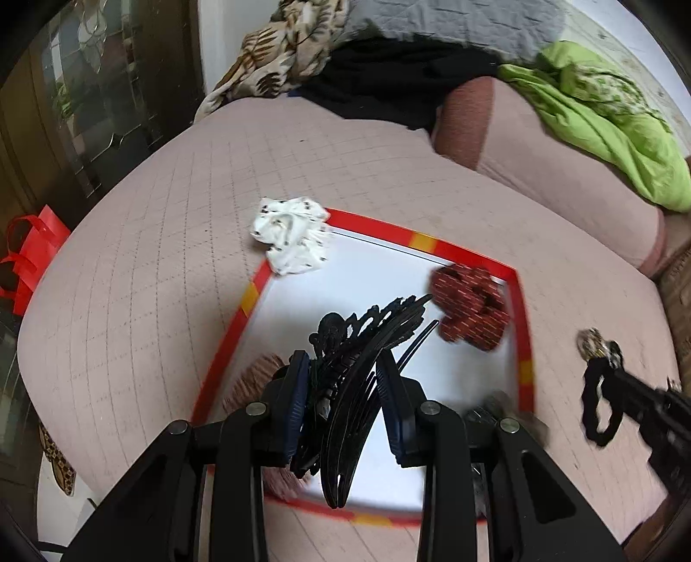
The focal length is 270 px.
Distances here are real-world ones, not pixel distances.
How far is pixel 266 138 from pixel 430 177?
299 millimetres

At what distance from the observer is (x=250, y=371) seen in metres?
0.171

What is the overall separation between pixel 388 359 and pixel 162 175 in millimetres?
467

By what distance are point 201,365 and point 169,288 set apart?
0.096 metres

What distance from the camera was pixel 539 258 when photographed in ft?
1.074

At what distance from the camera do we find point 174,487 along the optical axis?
4.2 centimetres

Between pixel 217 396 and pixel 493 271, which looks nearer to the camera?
pixel 217 396

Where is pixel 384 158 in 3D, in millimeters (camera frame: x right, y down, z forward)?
(69, -222, 408)

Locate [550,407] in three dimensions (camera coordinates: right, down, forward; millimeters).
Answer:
(223, 128, 200)

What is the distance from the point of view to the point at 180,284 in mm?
235

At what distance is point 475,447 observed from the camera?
6.1cm

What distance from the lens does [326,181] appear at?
35.3 centimetres

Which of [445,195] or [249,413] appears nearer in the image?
[249,413]

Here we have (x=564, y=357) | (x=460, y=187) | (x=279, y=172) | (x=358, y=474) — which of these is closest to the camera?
(x=358, y=474)

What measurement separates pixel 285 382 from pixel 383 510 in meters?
0.144

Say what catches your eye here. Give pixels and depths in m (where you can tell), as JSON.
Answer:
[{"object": "black ornate hair clip", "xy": [367, 341], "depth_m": 0.122}, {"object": "bolster", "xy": [539, 164], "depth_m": 0.405}, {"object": "red bag", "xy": [26, 255]}, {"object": "pink quilted bed", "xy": [345, 164], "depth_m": 0.383}, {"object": "white scrunchie", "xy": [291, 235], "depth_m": 0.207}, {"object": "red scrunchie", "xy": [470, 311], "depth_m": 0.217}]

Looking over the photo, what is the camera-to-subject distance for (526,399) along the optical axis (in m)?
0.184

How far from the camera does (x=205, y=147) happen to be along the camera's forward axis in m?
0.397
